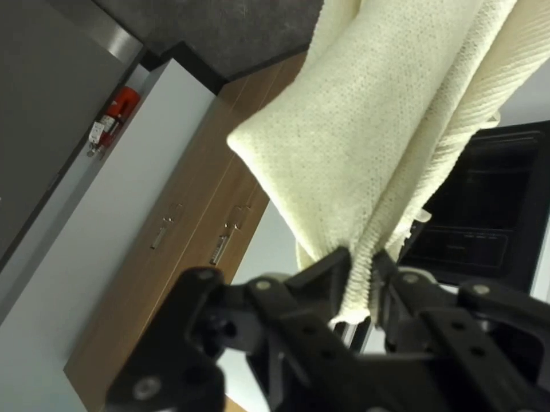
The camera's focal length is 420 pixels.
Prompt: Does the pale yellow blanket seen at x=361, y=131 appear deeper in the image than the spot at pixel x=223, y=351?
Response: yes

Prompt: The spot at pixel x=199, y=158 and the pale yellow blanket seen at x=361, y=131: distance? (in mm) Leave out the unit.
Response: 2346

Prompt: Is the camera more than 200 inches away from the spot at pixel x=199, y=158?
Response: no

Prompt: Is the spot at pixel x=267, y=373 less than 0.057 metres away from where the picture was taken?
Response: no

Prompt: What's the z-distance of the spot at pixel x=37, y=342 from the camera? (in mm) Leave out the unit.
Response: 2218

